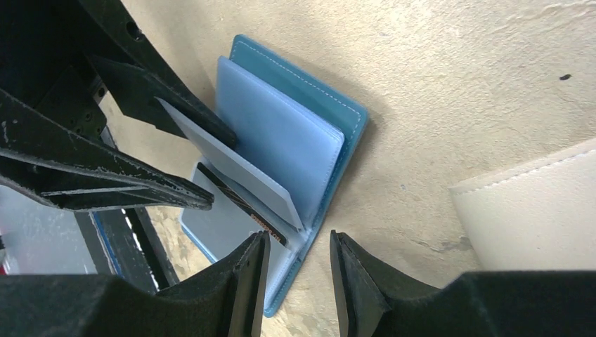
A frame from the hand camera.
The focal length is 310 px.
Operator: Compute the depth of point 233,239 in camera coordinates. (Unit: cm)
Robot: Roughly 21 cm.
Operator: Compute the depth of point 67,84 in camera coordinates. (Unit: cm)
Robot: Roughly 15 cm.
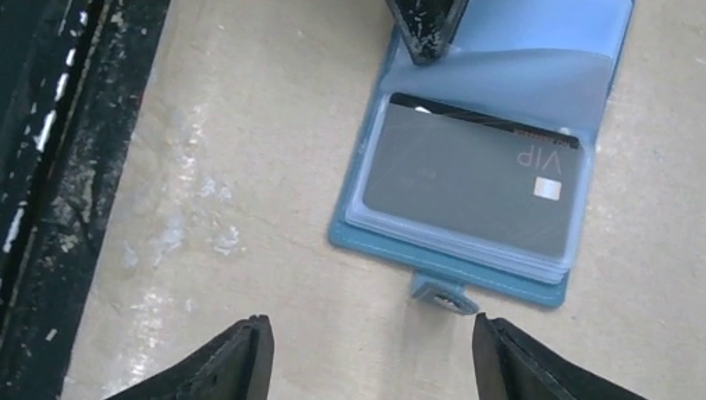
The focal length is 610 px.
Operator: Compute the depth of point 234,269 in camera coordinates. (Unit: cm)
Robot: Roughly 26 cm.
Operator: Compute the depth of point 497,148 in camera coordinates. (Unit: cm)
Robot: Roughly 26 cm.
